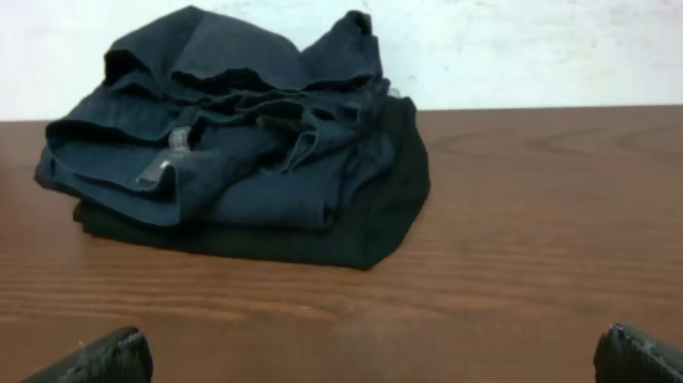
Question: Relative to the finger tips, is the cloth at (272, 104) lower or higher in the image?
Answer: higher

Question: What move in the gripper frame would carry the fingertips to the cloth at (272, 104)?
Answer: left by 0.082 meters / down by 0.038 meters / forward by 0.296 meters

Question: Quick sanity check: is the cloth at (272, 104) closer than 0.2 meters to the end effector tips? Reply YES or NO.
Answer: NO

